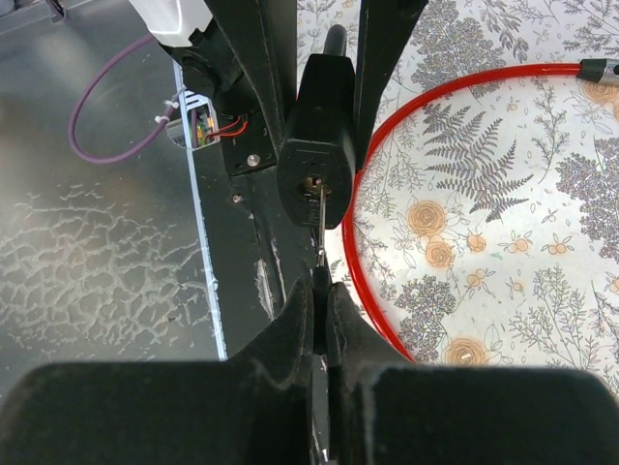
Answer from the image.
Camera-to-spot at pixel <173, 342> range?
around 46.2 cm
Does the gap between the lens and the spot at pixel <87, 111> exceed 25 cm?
yep
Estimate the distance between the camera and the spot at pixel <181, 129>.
around 53.6 cm
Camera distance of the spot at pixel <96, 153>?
around 55.6 cm
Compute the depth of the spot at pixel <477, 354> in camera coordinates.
around 39.6 cm
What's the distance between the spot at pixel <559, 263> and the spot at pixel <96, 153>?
around 56.4 cm
